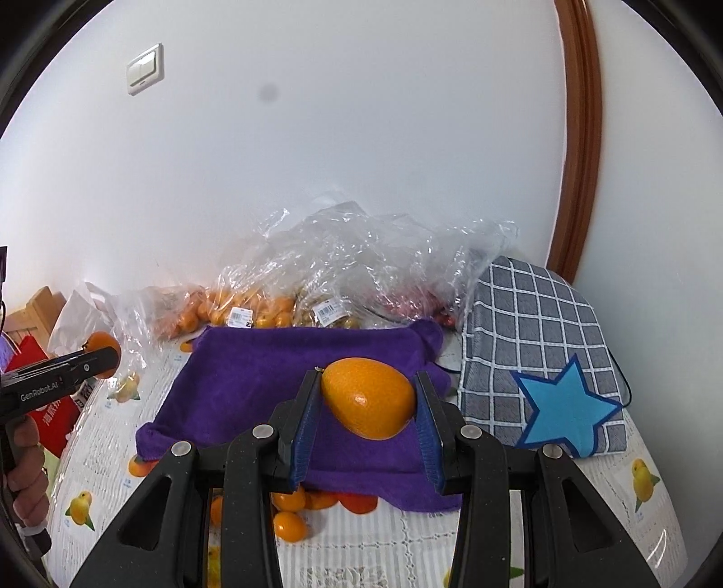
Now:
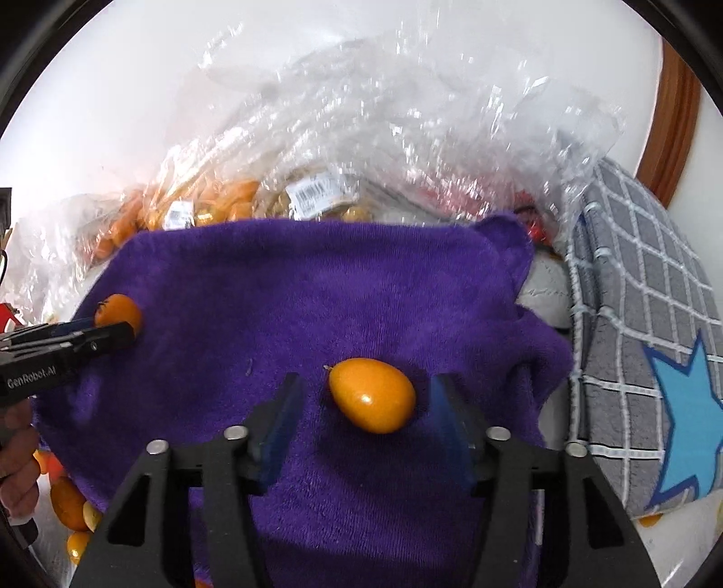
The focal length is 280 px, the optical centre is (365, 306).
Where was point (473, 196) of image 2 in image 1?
[412, 307]
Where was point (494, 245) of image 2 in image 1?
[419, 334]
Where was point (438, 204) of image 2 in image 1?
[393, 313]
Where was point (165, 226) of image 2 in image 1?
[229, 323]
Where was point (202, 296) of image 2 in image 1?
[272, 367]
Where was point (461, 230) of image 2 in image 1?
[403, 329]
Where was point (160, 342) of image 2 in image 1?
[250, 391]
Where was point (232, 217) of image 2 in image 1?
[278, 322]
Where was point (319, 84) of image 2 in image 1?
[324, 238]
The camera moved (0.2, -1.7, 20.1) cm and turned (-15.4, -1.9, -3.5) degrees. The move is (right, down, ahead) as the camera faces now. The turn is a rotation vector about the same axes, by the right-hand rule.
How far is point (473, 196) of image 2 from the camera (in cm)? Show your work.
Match in image 1: (412, 307)
Lens distortion: too large to triangulate
Depth by eye ≈ 19.0 cm
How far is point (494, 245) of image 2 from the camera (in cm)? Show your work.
Match in image 1: (419, 334)
Lens distortion: too large to triangulate
Depth by eye ≈ 16.7 cm
